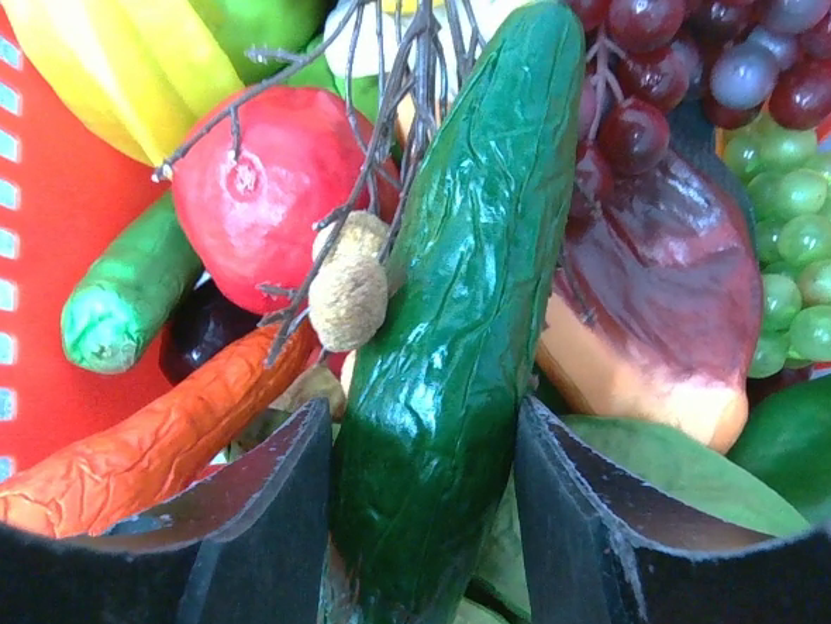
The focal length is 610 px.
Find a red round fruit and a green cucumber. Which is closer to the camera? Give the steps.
Red round fruit: pixel (259, 190), depth ≈ 16.9 cm
Green cucumber: pixel (471, 254), depth ≈ 12.4 cm
Depths: 12.4 < 16.9
Closer: green cucumber
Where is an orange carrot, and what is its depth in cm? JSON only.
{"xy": [147, 451], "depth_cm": 16.0}
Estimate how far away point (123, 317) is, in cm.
17.8
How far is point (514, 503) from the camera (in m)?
0.084
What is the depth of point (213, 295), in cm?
21.8
